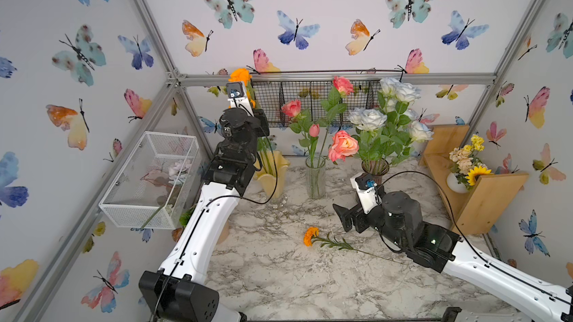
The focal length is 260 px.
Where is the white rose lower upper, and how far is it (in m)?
(363, 118), 0.762 m
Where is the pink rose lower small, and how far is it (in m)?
(314, 129), 0.872 m
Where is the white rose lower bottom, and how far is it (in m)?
(367, 119), 0.762 m
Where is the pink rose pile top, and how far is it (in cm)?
(344, 145), 66.6 cm
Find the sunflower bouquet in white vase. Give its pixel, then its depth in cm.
(465, 171), 89.4 cm
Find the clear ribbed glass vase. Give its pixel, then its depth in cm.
(315, 164), 99.3 cm
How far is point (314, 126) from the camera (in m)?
0.867
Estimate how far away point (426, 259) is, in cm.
49.3
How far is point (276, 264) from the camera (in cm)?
90.4
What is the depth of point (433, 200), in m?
1.078
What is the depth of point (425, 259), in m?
0.493
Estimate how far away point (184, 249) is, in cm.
43.2
